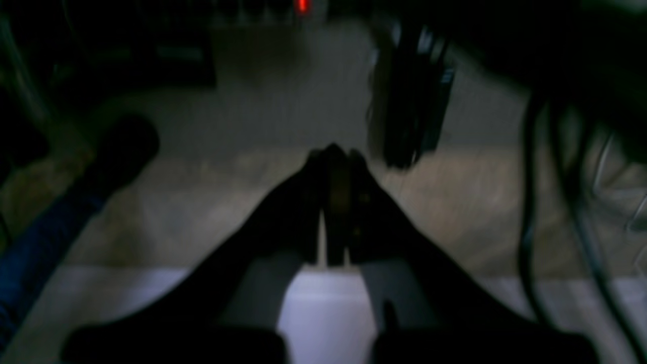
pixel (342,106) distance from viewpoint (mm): 674
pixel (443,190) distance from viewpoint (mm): 786
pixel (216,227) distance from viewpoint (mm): 941
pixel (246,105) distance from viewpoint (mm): 680
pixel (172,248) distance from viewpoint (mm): 1009
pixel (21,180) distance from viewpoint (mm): 835
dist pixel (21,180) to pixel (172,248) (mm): 485
